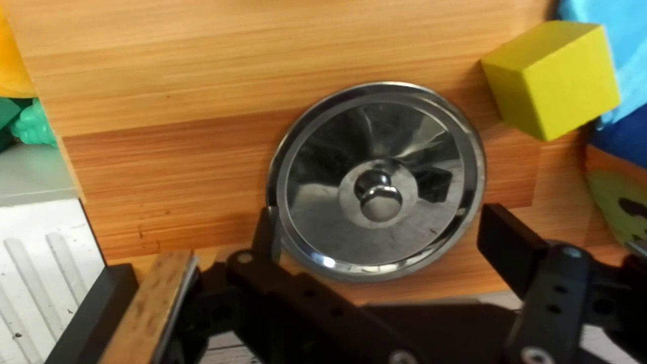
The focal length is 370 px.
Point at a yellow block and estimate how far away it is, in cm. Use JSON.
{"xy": [549, 70], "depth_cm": 12.0}
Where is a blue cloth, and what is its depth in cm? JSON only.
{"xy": [620, 14], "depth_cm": 13.4}
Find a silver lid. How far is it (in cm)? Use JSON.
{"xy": [376, 182], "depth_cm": 15.5}
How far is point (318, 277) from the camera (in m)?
0.180
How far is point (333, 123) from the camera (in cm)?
14.6
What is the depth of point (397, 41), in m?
0.138
